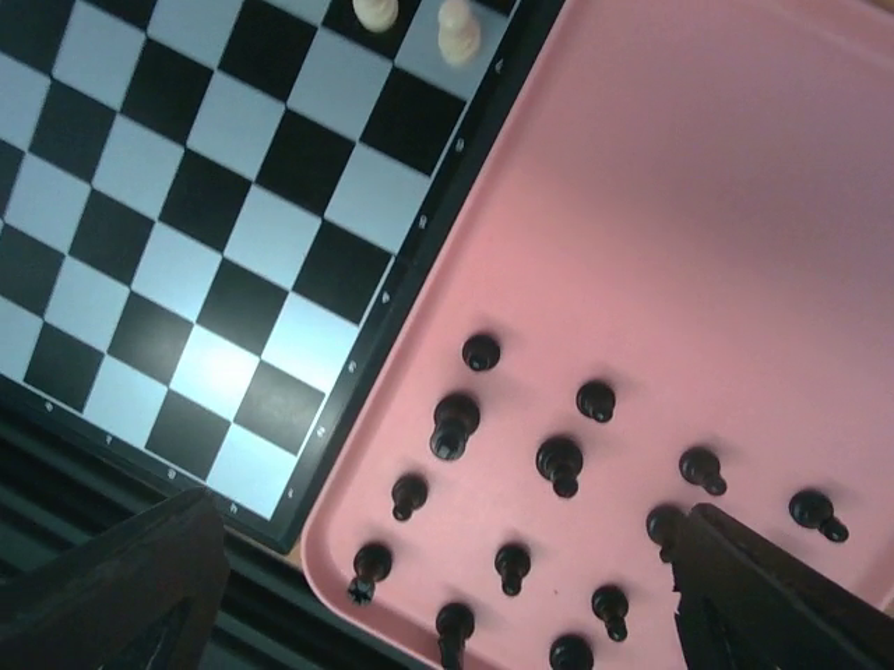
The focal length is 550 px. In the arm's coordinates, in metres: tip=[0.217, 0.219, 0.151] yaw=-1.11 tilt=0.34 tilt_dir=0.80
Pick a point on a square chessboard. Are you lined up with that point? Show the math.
Square chessboard: at (221, 166)
Spot straight below the gripper: (493, 372)
Error right in the image: about -0.109 m
Error up in the image: about 0.083 m
Image right, in the arm's axes = (cos(yaw), sin(yaw)) = (cos(-1.11), sin(-1.11)) = (0.445, -0.896)
Image up, in the arm's axes = (-sin(yaw), cos(yaw)) = (0.896, 0.445)
Move = error right * image right + error up * image up = -0.109 * (0.445, -0.896) + 0.083 * (0.896, 0.445) = (0.026, 0.135) m
Target = tip + move = (0.217, 0.219) + (0.026, 0.135) = (0.243, 0.354) m
Length of the move = sqrt(0.026^2 + 0.135^2) = 0.137 m
Lined up (within 0.02 m)? 0.137 >= 0.02, so no
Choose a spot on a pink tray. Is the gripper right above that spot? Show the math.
Pink tray: at (672, 233)
Spot straight below the gripper: (493, 372)
Error right in the image: about 0.069 m
Error up in the image: about 0.057 m
Image right, in the arm's axes = (cos(yaw), sin(yaw)) = (cos(-1.11), sin(-1.11)) = (0.445, -0.896)
Image up, in the arm's axes = (-sin(yaw), cos(yaw)) = (0.896, 0.445)
Move = error right * image right + error up * image up = 0.069 * (0.445, -0.896) + 0.057 * (0.896, 0.445) = (0.082, -0.036) m
Target = tip + move = (0.217, 0.219) + (0.082, -0.036) = (0.299, 0.183) m
Length of the move = sqrt(0.082^2 + (-0.036)^2) = 0.090 m
Lined up (within 0.02 m)? 0.090 >= 0.02, so no
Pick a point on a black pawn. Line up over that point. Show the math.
Black pawn: at (812, 508)
Spot straight below the gripper: (493, 372)
Error right in the image: about 0.128 m
Error up in the image: about -0.052 m
Image right, in the arm's axes = (cos(yaw), sin(yaw)) = (cos(-1.11), sin(-1.11)) = (0.445, -0.896)
Image up, in the arm's axes = (-sin(yaw), cos(yaw)) = (0.896, 0.445)
Move = error right * image right + error up * image up = 0.128 * (0.445, -0.896) + (-0.052) * (0.896, 0.445) = (0.010, -0.138) m
Target = tip + move = (0.217, 0.219) + (0.010, -0.138) = (0.227, 0.081) m
Length of the move = sqrt(0.010^2 + (-0.138)^2) = 0.138 m
Lined up before the move (within 0.02 m)? 0.138 >= 0.02, so no
